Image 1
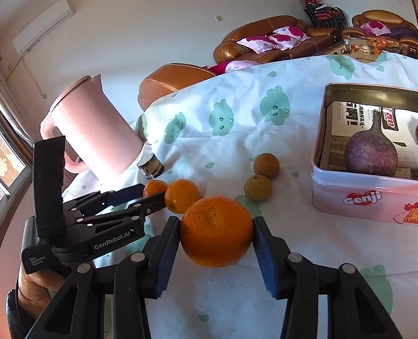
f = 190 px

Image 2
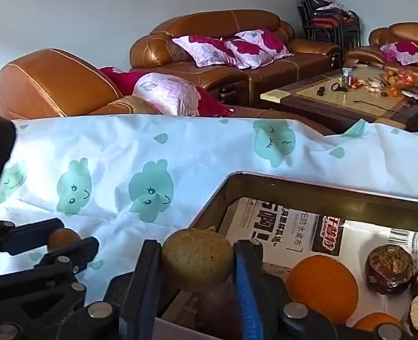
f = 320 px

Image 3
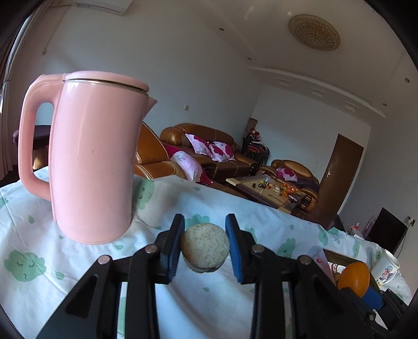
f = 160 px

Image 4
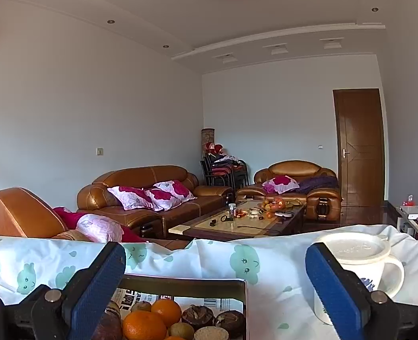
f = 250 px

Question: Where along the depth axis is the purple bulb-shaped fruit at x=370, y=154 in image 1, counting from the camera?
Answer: 9.9cm

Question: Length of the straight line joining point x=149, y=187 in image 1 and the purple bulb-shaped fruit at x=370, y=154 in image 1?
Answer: 21.9cm

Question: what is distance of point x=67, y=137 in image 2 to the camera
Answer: 33.7cm

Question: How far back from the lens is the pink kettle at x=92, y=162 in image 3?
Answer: 13.9cm

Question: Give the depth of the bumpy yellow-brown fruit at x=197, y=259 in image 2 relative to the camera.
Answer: 10.8cm

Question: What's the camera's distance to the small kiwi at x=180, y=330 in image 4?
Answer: 21.4cm

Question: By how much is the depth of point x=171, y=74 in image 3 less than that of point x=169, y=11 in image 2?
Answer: 60.8cm

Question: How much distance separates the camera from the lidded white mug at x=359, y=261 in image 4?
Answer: 19.8cm

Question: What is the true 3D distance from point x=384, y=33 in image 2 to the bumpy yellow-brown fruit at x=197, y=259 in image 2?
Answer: 407.7cm

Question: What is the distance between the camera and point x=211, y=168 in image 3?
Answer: 227.8cm

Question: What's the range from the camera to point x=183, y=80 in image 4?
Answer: 440.8cm

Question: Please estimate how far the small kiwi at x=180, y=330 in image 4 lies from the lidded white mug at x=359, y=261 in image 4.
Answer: 19.6cm

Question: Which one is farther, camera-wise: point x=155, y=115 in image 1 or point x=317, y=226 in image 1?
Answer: point x=155, y=115 in image 1

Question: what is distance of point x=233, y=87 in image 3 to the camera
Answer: 329.0cm

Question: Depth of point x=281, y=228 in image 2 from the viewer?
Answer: 25.5cm

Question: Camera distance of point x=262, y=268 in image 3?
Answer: 6.3cm

